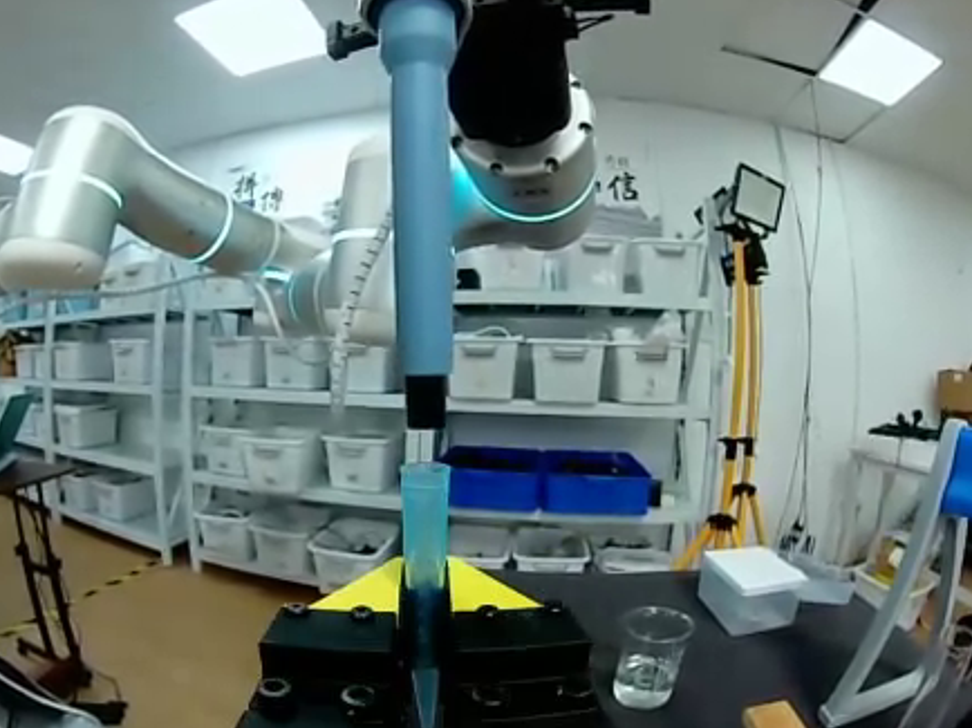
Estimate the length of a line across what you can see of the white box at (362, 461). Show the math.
Actual span ≈ 24.1 cm
Opposite edges: (362, 433), (362, 489)
Apparent span = 489 - 433 = 56 px
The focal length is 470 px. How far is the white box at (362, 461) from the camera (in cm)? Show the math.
Distance from the camera = focal length · actual span / apparent span = 470 · 24.1 / 56 = 202.3 cm
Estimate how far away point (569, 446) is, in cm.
226.0
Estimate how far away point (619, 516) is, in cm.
163.7
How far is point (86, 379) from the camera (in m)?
2.328
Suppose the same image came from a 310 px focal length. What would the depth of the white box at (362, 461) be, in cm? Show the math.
Distance from the camera = focal length · actual span / apparent span = 310 · 24.1 / 56 = 133.4 cm
